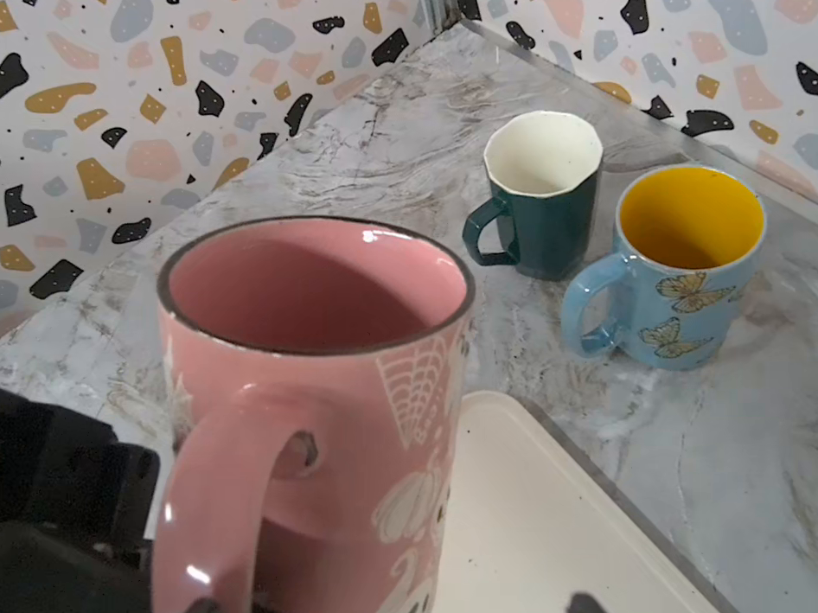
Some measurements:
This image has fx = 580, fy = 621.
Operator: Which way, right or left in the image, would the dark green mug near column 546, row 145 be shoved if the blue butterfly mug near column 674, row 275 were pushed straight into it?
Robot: Left.
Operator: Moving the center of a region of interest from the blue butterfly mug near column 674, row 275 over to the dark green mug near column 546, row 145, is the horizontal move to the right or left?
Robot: Left.
